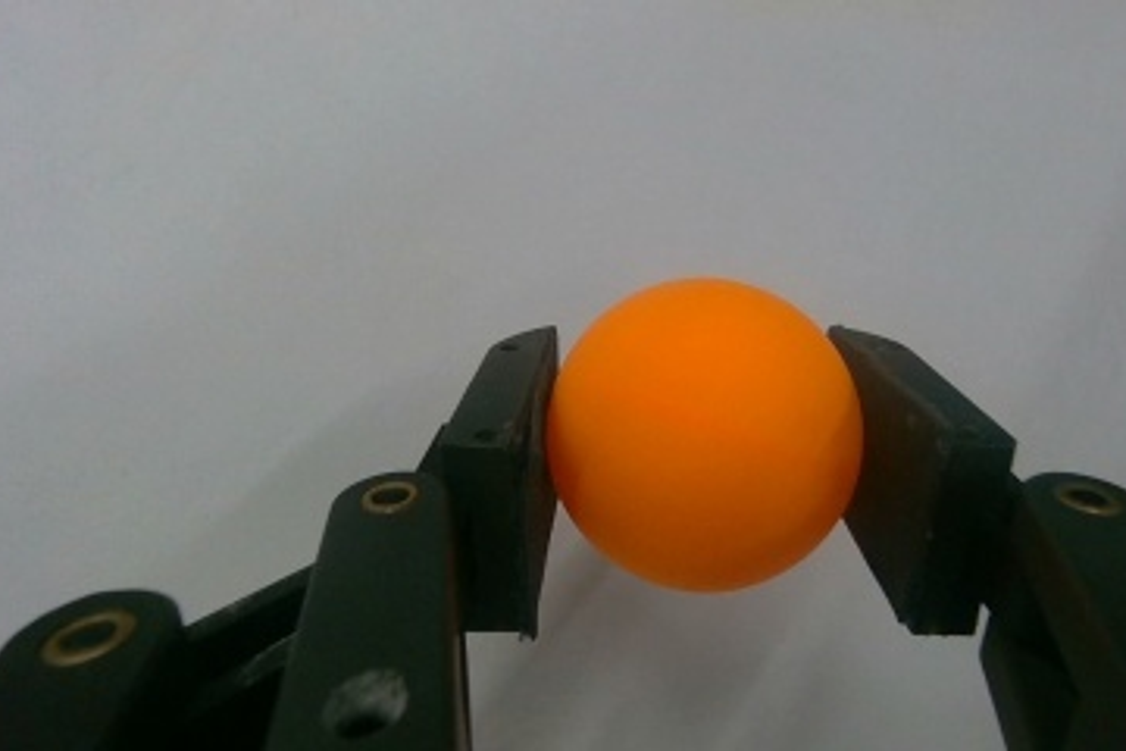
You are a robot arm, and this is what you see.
Prompt: Can you tell whether the orange ball is broader than 30 millimeters? Yes or no?
Response: Yes

